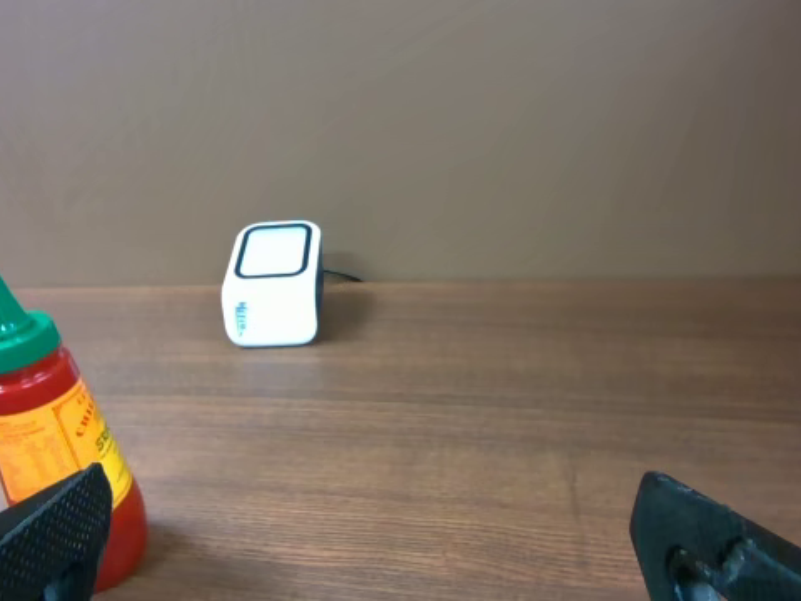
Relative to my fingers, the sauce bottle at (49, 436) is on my left.
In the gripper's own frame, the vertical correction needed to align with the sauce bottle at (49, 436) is 3.9 in down.
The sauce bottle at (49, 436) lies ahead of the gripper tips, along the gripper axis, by 5.4 in.
